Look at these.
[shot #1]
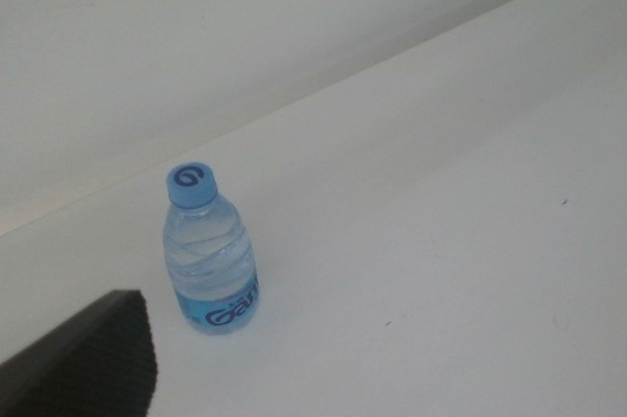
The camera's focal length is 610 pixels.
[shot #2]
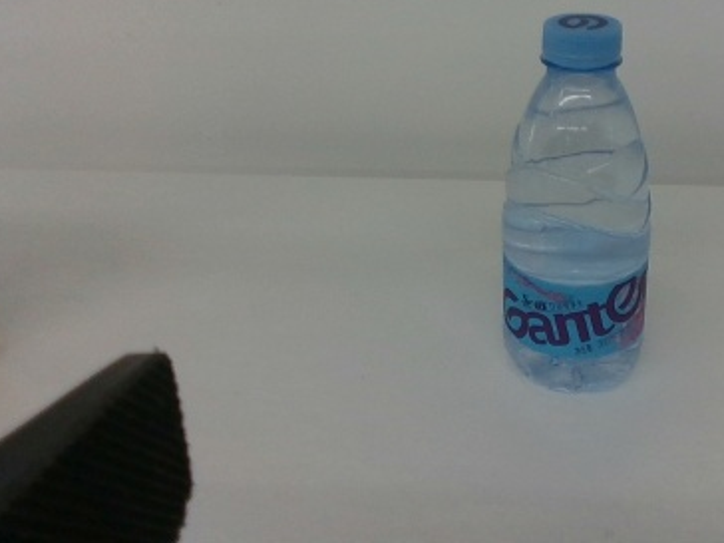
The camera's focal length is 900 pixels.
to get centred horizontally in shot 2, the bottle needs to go left.
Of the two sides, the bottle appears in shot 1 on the left.
